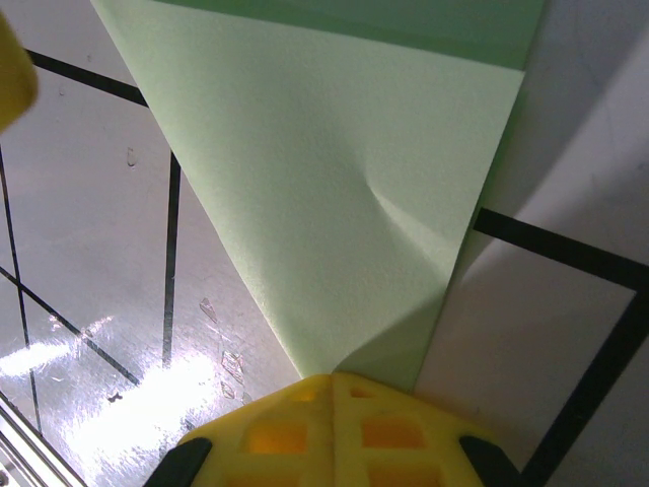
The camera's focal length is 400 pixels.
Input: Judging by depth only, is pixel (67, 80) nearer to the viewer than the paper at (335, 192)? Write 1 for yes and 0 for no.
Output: 0
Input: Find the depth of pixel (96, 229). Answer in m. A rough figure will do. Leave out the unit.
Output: 0.13
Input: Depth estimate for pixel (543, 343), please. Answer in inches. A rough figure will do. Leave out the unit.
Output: 3
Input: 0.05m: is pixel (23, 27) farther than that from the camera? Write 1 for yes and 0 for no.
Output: 1
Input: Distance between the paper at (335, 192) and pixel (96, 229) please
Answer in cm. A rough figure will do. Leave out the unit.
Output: 9
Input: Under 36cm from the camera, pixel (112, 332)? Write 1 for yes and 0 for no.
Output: 1
